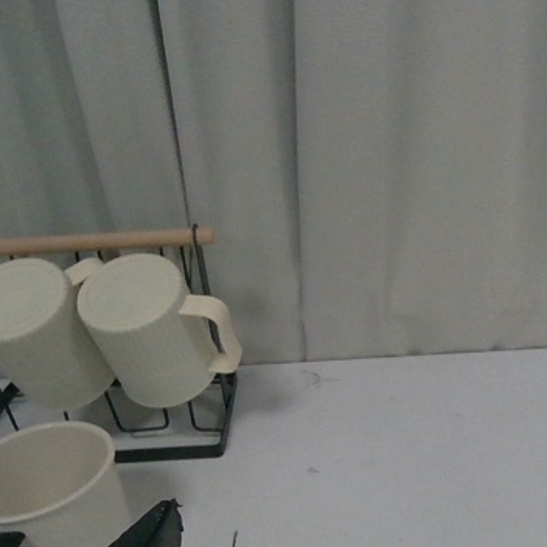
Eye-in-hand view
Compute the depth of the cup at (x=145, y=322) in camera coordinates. About 41.4 centimetres
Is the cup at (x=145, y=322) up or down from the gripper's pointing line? Down
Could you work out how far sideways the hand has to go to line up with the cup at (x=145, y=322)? 15.2 centimetres left
